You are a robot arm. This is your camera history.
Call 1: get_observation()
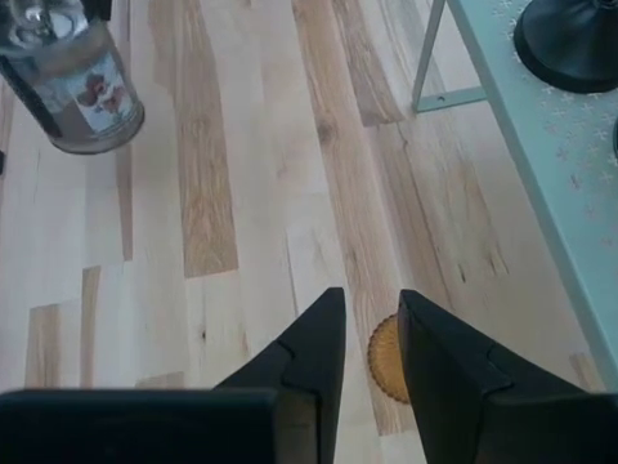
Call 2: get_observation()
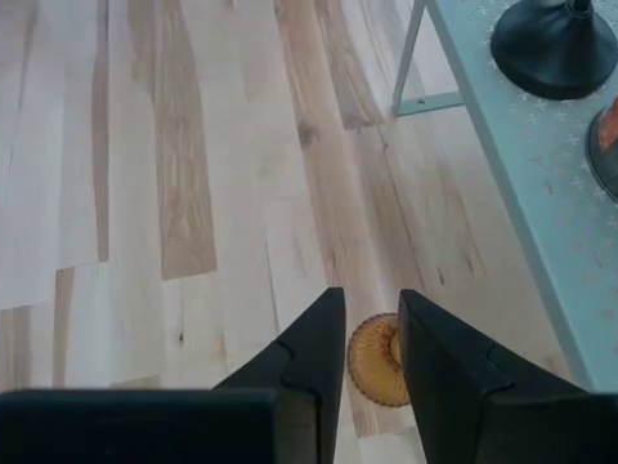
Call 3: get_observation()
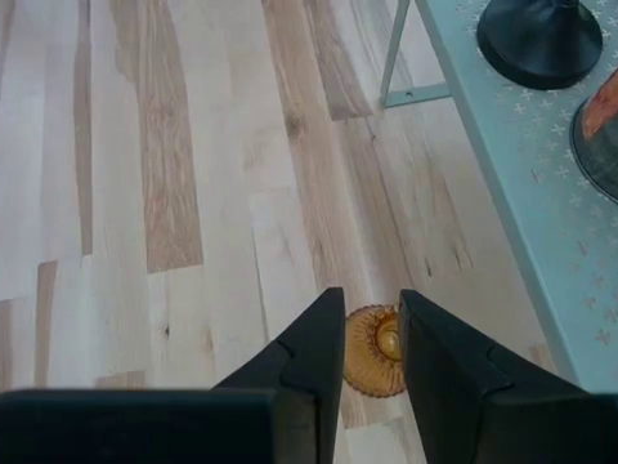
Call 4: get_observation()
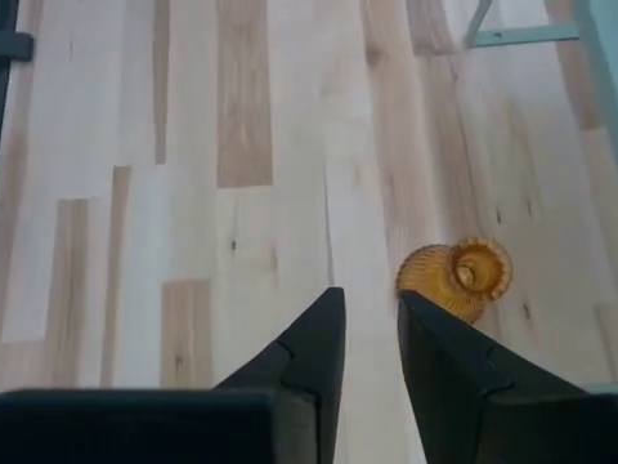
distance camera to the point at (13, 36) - 39 centimeters.
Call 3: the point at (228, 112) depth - 40 centimeters.
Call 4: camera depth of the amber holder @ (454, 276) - 23 centimeters.
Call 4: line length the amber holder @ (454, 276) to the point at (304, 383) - 19 centimeters.
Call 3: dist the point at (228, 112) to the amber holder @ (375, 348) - 27 centimeters.
